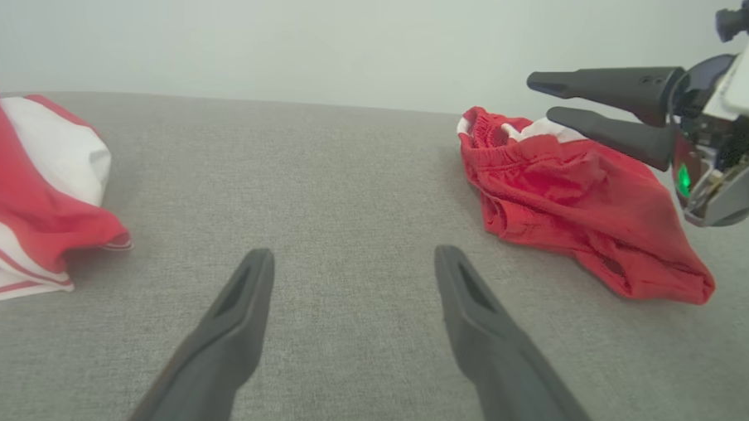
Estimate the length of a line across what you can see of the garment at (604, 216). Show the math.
Real size: about 17.1 cm
Edges: (461, 148), (701, 262)
Size in pixels = sqrt((701 - 461)^2 + (262 - 148)^2) = 266 px
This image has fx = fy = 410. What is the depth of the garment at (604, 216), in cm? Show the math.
Distance from the camera = focal length * real size / size in pixels = 410 * 17.1 / 266 = 26.4 cm
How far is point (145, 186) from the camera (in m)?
0.264
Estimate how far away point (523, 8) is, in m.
0.617
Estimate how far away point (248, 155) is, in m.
0.317
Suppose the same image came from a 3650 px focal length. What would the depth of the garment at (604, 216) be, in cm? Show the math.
Distance from the camera = focal length * real size / size in pixels = 3650 * 17.1 / 266 = 234.6 cm
